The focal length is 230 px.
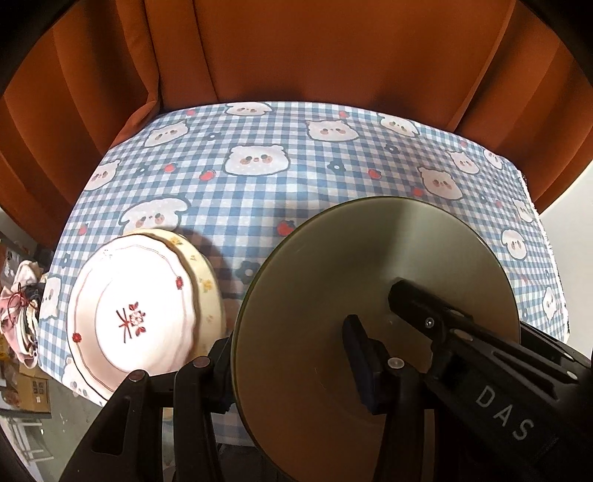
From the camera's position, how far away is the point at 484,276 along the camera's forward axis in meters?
0.088

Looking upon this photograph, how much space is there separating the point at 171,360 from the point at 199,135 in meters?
0.384

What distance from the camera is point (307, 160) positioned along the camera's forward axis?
33.8cm

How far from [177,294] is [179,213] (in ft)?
0.463

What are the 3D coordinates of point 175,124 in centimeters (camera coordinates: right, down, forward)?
(-26.6, -28.9, 37.5)

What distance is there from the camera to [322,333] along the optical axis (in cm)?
10.8

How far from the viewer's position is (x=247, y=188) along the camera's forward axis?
0.304 meters

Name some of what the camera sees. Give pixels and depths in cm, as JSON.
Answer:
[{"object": "white plates", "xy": [133, 312], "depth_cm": 19.2}]

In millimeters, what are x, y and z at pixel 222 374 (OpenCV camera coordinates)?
(-28, 42, 73)

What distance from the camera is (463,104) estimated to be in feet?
1.121

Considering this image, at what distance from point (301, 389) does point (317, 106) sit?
508 mm

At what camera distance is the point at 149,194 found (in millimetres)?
290

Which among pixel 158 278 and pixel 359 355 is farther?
pixel 158 278

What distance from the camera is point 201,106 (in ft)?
1.314

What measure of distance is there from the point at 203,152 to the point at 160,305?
0.872ft

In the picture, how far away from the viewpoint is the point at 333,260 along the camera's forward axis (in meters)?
0.101

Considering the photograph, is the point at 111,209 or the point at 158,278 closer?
the point at 158,278

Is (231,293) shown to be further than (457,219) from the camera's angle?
Yes
